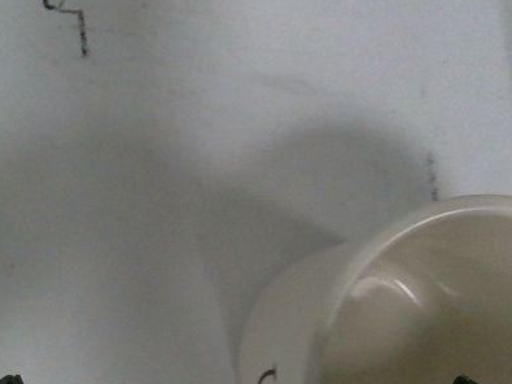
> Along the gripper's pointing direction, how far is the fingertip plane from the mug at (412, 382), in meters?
about 0.075 meters
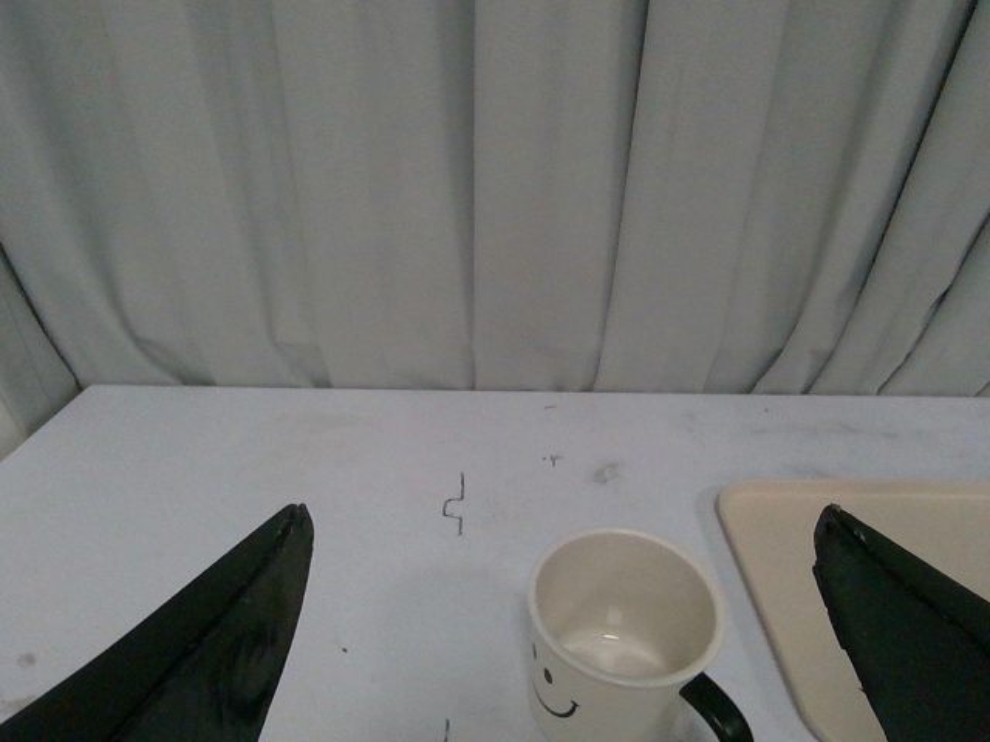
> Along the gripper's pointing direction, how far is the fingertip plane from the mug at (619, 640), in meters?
about 0.169 meters
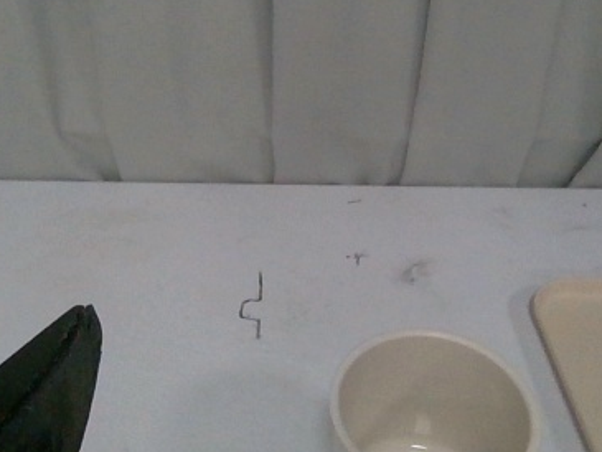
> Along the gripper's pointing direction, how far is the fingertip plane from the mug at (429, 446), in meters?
about 0.171 meters
